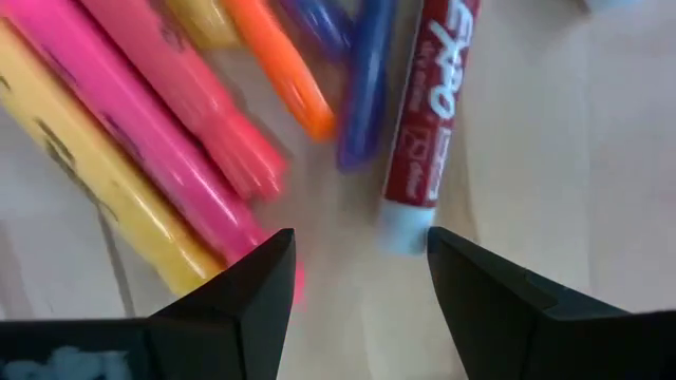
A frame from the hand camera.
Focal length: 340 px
So how far away from us is the yellow marker at (x=100, y=173) in this picture?
About 10.1 cm.
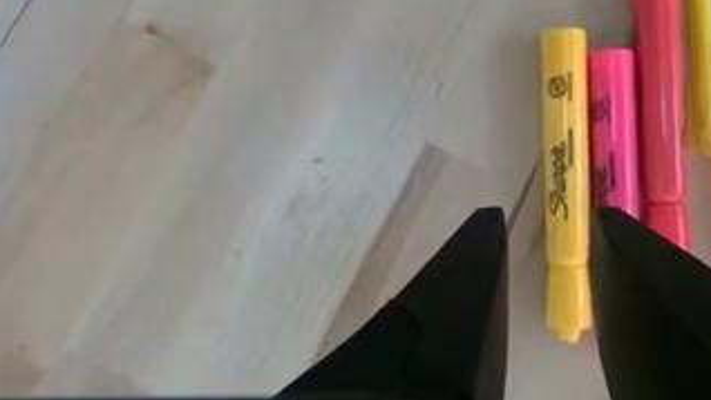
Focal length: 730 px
So how far away from us is the yellow marker at (x=562, y=182) in this picture?
About 27.0 cm.
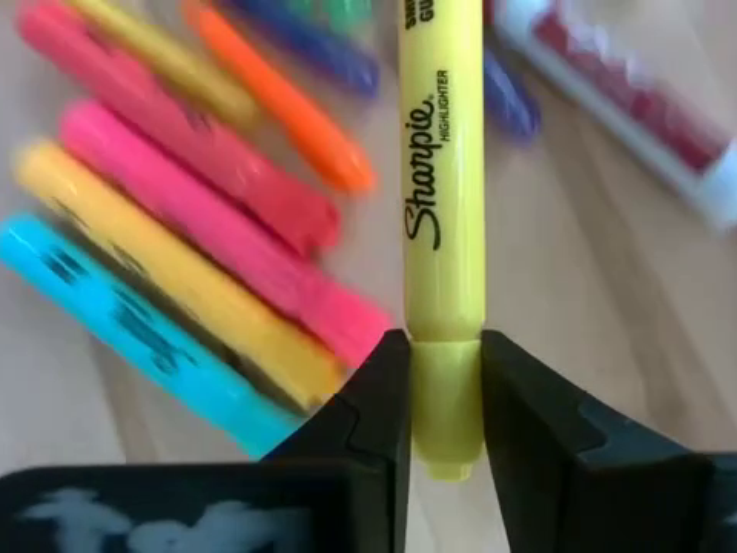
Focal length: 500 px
So how far away from us is the yellow Sharpie highlighter at (x=442, y=217) in this picture?
About 9.3 cm.
